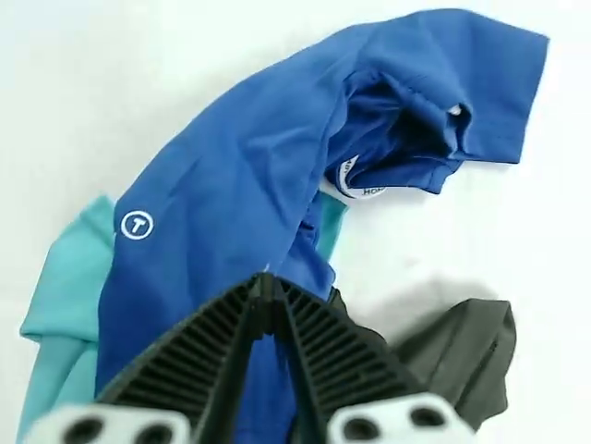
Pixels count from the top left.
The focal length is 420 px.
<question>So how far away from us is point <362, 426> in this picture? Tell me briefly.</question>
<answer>Point <362, 426> sits about 75 mm away.</answer>
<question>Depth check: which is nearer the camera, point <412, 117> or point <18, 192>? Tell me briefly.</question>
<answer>I'd say point <412, 117>.</answer>
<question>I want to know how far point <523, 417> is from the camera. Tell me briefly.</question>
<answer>About 226 mm from the camera.</answer>
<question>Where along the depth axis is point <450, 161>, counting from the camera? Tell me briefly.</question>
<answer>Point <450, 161> sits about 227 mm away.</answer>
